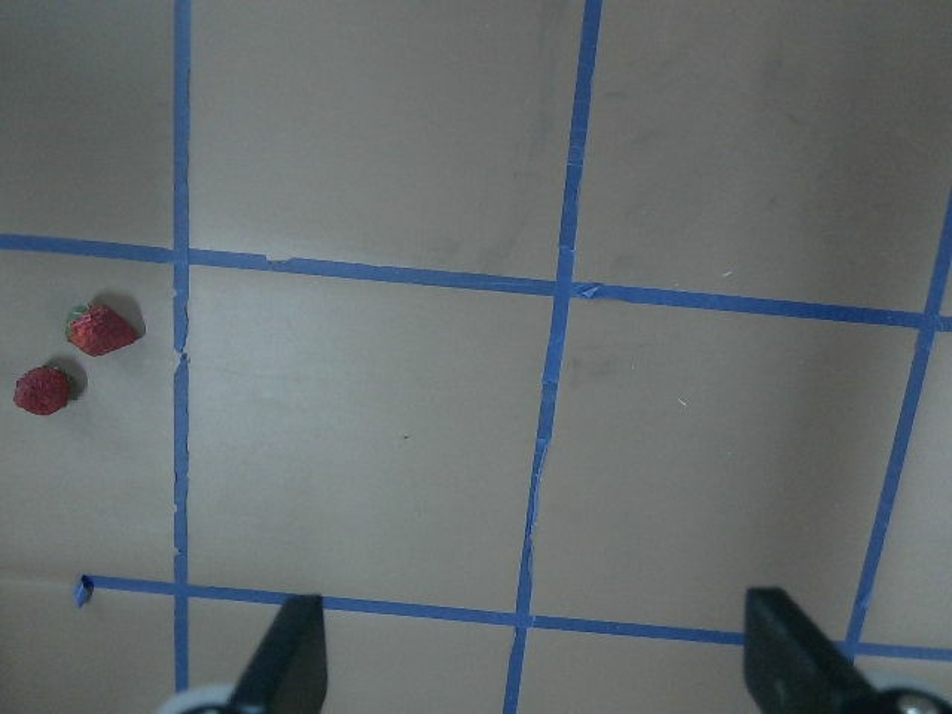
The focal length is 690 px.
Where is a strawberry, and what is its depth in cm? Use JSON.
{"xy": [97, 330], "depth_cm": 42.1}
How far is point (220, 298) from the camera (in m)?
0.442
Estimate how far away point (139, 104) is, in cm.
41.6
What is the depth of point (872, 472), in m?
0.462
